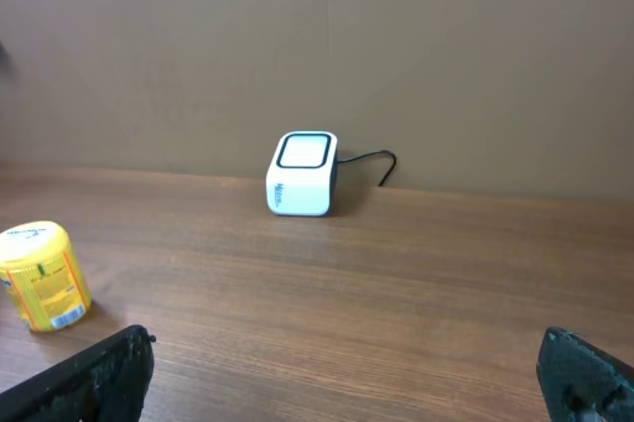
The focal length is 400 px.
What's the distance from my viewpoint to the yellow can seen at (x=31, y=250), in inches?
Roughly 13.3 inches from the viewpoint.
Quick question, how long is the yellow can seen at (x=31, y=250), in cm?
It's 9.9 centimetres long.
